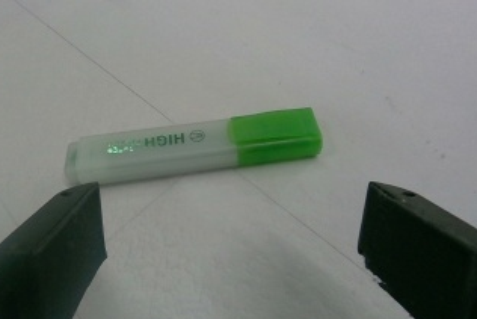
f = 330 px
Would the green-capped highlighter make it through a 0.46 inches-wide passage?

no

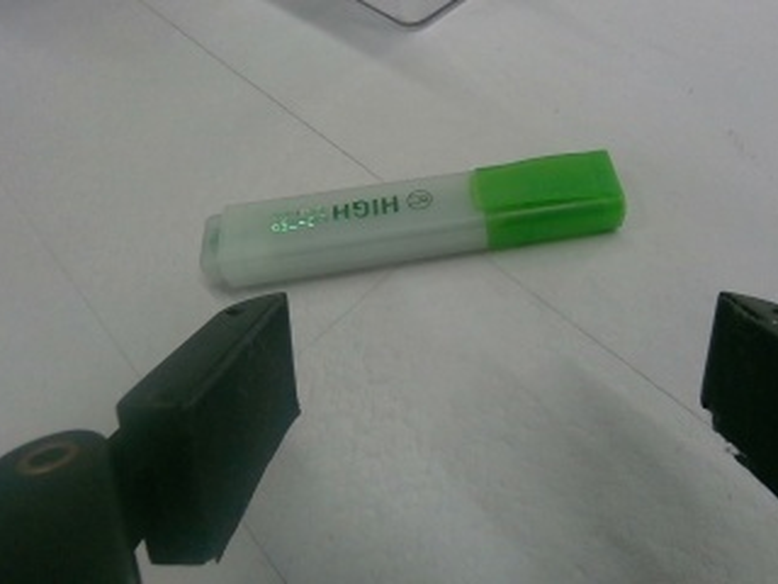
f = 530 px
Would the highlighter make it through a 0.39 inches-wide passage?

no

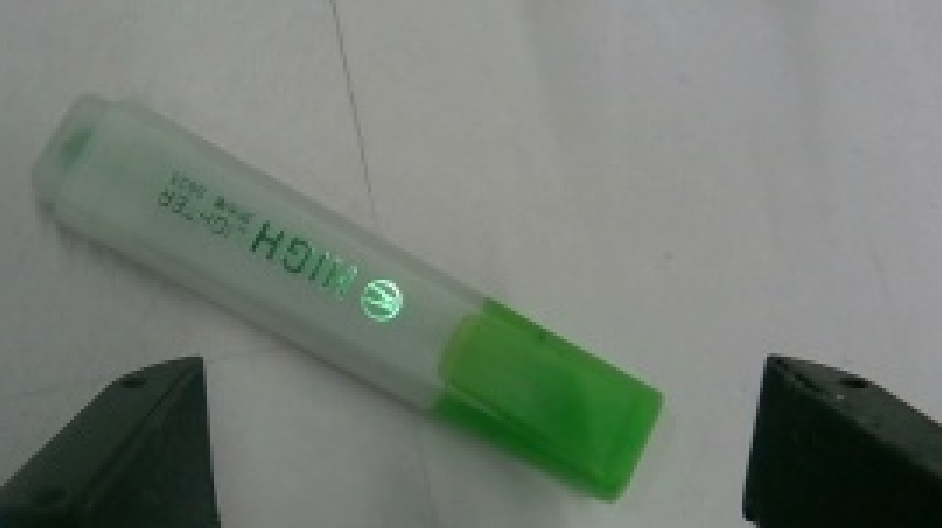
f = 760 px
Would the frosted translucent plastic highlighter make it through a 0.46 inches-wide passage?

no

